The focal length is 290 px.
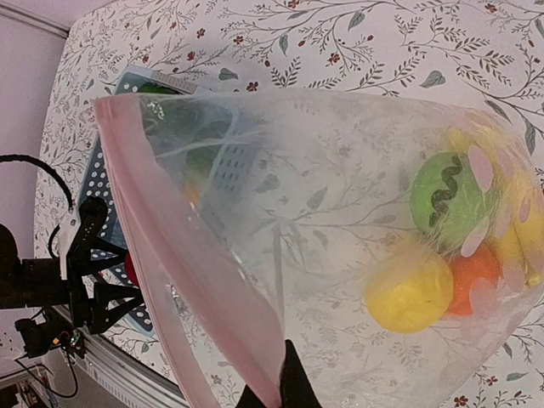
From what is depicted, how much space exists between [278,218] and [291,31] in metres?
0.23

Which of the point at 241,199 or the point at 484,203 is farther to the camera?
the point at 241,199

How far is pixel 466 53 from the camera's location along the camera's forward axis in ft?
0.81

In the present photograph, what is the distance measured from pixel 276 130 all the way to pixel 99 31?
20.21 inches

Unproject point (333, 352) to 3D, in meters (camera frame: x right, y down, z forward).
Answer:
(0.071, 0.177, 0.307)

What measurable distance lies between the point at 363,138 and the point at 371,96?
4.9 cm

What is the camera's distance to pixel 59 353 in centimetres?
56.7

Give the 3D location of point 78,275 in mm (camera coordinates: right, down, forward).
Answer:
(-219, 82, 268)

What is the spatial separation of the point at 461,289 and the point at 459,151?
0.13 m

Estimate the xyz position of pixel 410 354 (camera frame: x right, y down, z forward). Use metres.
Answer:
(0.156, 0.172, 0.273)

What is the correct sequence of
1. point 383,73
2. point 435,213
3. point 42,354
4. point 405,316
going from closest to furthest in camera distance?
point 405,316 < point 435,213 < point 383,73 < point 42,354

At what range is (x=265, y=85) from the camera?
33.8cm

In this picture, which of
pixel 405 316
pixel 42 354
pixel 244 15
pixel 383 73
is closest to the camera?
pixel 405 316

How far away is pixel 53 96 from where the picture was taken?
554 mm

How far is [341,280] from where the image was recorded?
30.3cm

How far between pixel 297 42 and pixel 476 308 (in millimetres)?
366

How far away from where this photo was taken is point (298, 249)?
1.032 feet

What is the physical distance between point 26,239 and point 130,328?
48.4 cm

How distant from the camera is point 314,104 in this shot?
0.31 metres

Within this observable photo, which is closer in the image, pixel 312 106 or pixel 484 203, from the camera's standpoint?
pixel 484 203

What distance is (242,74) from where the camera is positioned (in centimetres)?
34.9

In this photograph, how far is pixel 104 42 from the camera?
0.47m
